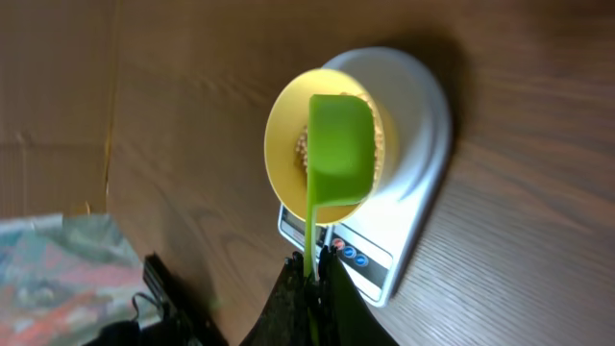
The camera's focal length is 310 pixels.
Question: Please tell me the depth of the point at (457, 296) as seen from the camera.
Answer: 252 millimeters

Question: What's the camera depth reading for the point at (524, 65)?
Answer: 217 millimeters

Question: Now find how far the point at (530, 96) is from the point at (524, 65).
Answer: 22 millimeters

